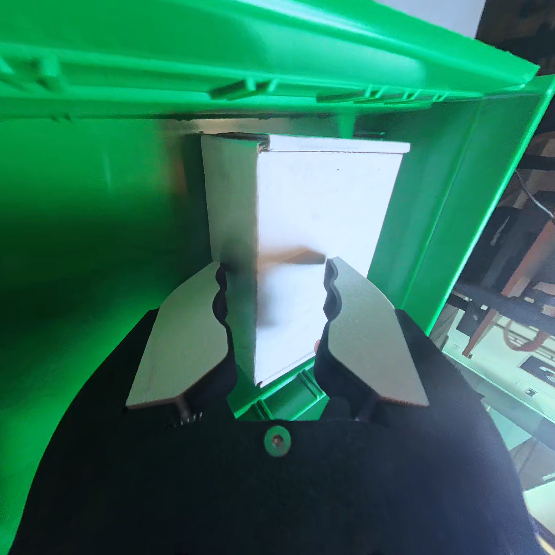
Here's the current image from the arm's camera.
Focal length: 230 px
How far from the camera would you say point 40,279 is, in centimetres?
Approximately 11.1 cm.

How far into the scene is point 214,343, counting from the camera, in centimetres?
Approximately 7.7 cm.

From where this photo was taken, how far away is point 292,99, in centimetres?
Approximately 9.0 cm.

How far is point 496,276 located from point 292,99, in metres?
Approximately 1.798 m.

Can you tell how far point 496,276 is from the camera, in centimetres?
Approximately 135.9 cm.

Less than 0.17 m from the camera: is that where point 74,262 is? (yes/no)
Yes.

